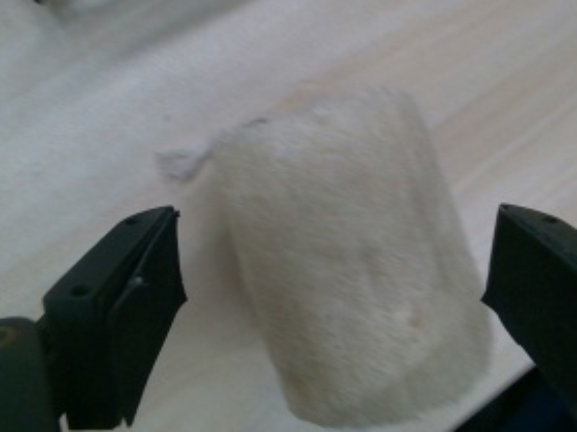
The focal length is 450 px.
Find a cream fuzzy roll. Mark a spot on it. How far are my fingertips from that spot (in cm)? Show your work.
Where the fingertips would meet: at (330, 234), depth ≈ 11.4 cm
Cream fuzzy roll: at (356, 265), depth ≈ 10.4 cm
Forward = object depth - fingertip depth = 10.4 - 11.4 = -1.0 cm
Right of the fingertips ≈ 0.5 cm
Down from the fingertips ≈ 0.7 cm
Distance = √(forward² + right² + down²) = √((-1.0)² + 0.5² + 0.7²) = 1.3 cm
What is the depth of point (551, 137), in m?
0.183
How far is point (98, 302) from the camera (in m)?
0.065
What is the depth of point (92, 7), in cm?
14.0
